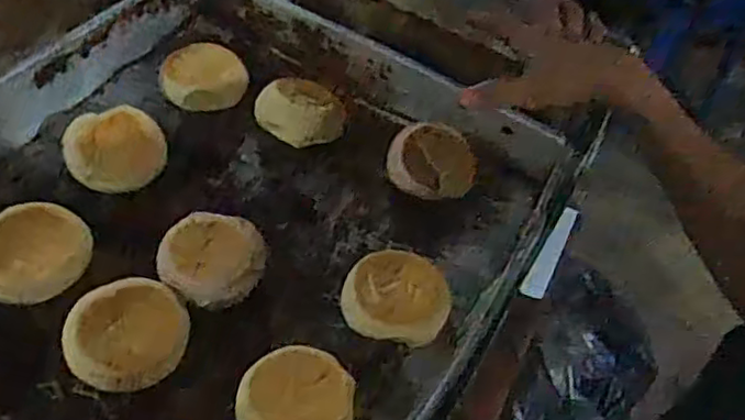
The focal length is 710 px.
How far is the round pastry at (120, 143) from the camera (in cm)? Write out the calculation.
Endpoints: (62, 149), (168, 149)
Actual span ≈ 8.6 cm
Apparent span = 168 - 62 = 106 px
Depth = focal length · actual span / apparent span = 710 · 8.6 / 106 = 57.6 cm
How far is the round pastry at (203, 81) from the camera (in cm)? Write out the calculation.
Endpoints: (158, 76), (249, 76)
Actual span ≈ 8.2 cm
Apparent span = 249 - 158 = 91 px
Depth = focal length · actual span / apparent span = 710 · 8.2 / 91 = 64.0 cm
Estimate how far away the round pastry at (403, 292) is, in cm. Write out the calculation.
Endpoints: (339, 298), (452, 298)
Actual span ≈ 8.3 cm
Apparent span = 452 - 339 = 113 px
Depth = focal length · actual span / apparent span = 710 · 8.3 / 113 = 52.2 cm
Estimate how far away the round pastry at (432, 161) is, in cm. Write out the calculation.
Endpoints: (385, 161), (477, 161)
Actual span ≈ 7.9 cm
Apparent span = 477 - 385 = 92 px
Depth = focal length · actual span / apparent span = 710 · 7.9 / 92 = 61.0 cm
